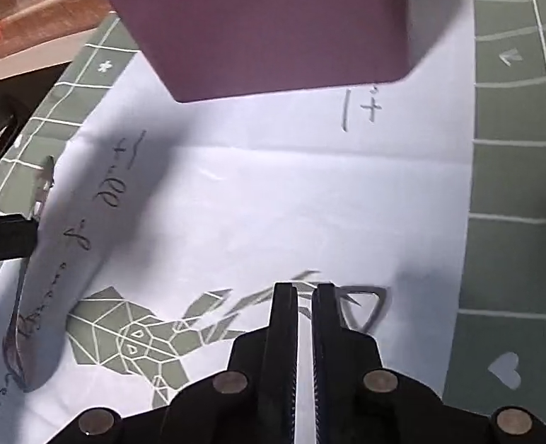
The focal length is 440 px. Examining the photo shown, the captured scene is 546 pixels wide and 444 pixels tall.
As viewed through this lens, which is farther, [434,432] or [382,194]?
[382,194]

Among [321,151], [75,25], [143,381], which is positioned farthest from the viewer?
[75,25]

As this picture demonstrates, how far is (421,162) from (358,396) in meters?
0.169

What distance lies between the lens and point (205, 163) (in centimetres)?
26.9

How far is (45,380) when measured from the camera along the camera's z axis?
219 mm

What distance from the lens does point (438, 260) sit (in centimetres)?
18.8

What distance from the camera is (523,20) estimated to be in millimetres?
244

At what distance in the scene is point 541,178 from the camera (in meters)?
0.187

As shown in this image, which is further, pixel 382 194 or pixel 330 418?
pixel 382 194

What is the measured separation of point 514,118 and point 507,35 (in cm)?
8.1

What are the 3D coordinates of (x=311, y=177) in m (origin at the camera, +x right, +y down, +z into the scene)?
(0.021, -0.024, 0.238)

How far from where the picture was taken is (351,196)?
0.732 feet

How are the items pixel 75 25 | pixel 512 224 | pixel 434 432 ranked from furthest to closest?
pixel 75 25 → pixel 512 224 → pixel 434 432

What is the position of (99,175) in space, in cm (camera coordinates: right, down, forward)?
(-12.7, -3.2, 29.8)

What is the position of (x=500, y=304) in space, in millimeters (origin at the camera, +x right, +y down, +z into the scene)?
(96, 37, 167)

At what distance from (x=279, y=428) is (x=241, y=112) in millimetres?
241

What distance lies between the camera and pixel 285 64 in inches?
10.34

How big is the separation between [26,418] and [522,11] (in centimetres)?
42.1

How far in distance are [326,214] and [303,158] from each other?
0.043 meters

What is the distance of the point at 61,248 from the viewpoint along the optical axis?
0.272m

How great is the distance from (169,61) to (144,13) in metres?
0.042

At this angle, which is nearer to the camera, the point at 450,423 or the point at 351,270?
the point at 450,423

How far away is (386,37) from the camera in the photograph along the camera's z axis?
230mm
